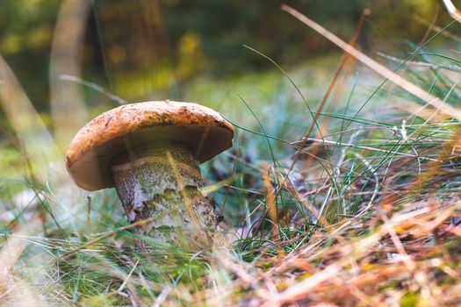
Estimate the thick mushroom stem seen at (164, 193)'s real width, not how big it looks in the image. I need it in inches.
roughly 2.3 in
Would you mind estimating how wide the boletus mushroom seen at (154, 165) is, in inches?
roughly 4.2 in
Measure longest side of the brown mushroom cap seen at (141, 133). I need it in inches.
roughly 4.1 in
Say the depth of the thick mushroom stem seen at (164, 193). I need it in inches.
roughly 18.5 in
